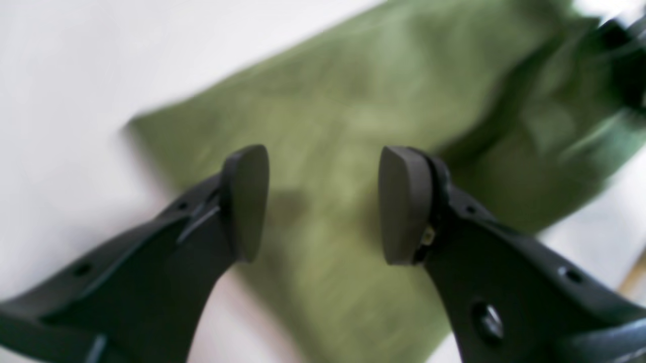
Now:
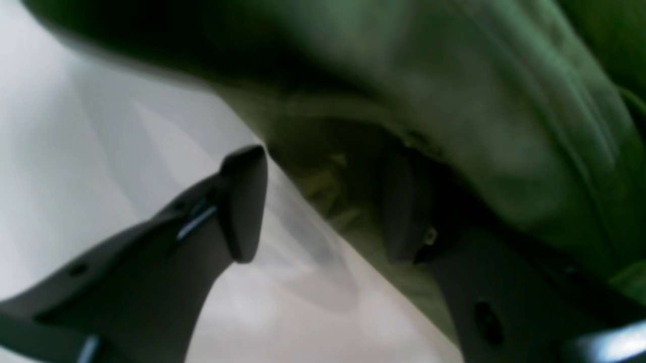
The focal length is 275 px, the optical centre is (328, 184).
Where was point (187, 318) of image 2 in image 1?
on the gripper
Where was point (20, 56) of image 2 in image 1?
out of view
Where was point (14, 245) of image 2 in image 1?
out of view
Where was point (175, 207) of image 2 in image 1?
on the gripper
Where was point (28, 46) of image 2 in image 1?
out of view
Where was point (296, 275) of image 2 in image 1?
[195, 350]
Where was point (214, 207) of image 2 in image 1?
on the gripper
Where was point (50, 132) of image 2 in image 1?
out of view
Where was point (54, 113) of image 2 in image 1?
out of view
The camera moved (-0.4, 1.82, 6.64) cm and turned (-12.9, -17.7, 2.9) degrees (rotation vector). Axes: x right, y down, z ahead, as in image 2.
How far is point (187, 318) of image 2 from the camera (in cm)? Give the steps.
Match in image 1: it moves with the camera, so can't triangulate
Depth ~ 7.5 cm
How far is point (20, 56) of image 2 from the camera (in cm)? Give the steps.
Match in image 1: out of view, so can't triangulate
Depth ~ 11.9 cm
